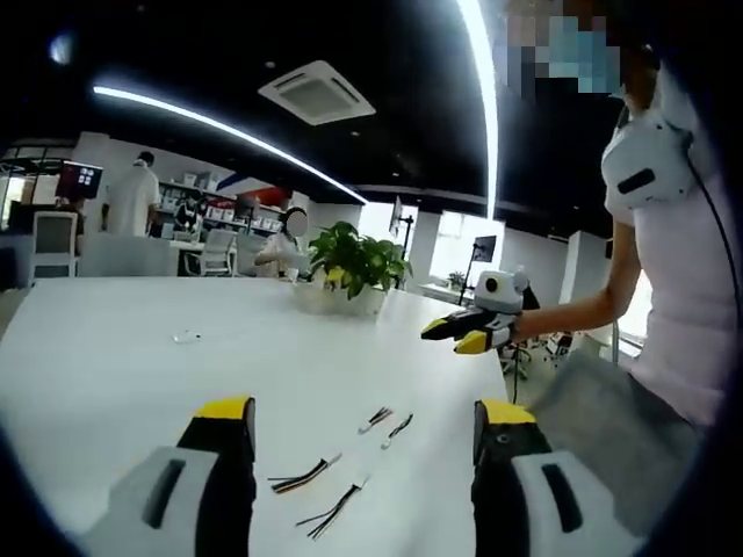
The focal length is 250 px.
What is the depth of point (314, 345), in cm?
52.7
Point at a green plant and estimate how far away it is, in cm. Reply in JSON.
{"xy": [356, 261], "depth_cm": 82.4}
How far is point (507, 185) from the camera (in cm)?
344.8
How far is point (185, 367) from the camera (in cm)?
28.7
